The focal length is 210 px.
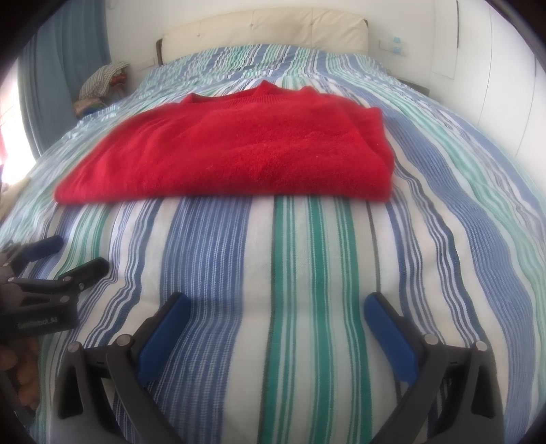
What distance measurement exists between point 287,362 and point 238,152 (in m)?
0.130

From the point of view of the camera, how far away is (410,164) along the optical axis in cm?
16.1

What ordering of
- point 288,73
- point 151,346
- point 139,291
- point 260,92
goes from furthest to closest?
point 288,73, point 260,92, point 139,291, point 151,346

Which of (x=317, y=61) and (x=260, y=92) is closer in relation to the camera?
(x=260, y=92)

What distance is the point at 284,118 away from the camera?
16.5 centimetres

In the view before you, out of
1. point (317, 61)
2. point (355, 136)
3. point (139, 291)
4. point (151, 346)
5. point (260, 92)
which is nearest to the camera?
point (151, 346)

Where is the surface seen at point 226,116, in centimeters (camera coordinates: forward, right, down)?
(17.4, -4.9, -11.4)

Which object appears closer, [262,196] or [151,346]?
[151,346]

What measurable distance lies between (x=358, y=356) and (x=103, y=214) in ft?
0.669

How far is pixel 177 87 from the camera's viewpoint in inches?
25.08

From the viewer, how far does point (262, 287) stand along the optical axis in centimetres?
9.9

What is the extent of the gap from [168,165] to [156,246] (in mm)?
64

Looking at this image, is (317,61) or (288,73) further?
(317,61)

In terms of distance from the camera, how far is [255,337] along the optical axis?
3.28 inches

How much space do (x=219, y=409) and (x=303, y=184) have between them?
0.418 feet

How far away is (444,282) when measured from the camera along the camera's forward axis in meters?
0.085

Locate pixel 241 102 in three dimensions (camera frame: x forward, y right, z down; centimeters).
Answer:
(24.7, -5.0, -18.5)

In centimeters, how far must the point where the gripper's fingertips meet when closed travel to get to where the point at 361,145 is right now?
12.6

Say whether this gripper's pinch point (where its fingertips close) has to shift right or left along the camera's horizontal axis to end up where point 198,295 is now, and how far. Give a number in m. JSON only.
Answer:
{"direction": "left", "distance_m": 0.040}

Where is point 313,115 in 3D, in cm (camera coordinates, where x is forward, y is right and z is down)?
(17.6, 3.4, -11.4)

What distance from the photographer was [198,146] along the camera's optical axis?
148 mm

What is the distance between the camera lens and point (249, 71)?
781mm

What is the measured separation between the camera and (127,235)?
0.385 ft

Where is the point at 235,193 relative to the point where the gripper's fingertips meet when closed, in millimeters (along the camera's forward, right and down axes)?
(5, -29, -64)

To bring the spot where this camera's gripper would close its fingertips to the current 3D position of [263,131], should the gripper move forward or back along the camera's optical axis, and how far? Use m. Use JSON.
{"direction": "forward", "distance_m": 0.026}

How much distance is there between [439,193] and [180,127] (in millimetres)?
246

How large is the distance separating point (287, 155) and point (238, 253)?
7.1cm
